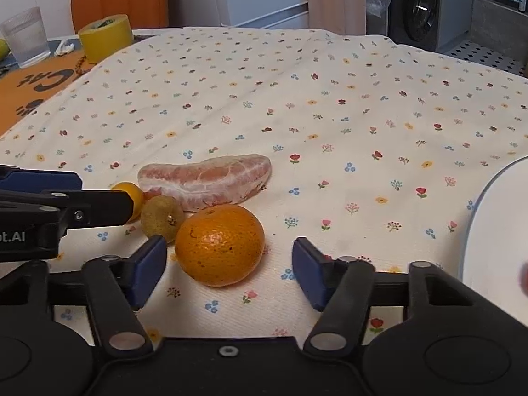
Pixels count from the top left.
(1) From this vantage point, how far off is the peeled pomelo segment? (Unit: meters) A rough figure will do.
Solution: 0.20 m or so.
(2) How far should the jaws open to grab the large orange mandarin at column 219, row 243? (Unit: meters) A rough figure will do.
Solution: Just about 0.04 m.
(3) what is distance of the white plate to the camera
(Unit: meters) A rough figure will do.
Solution: Maybe 0.14 m.
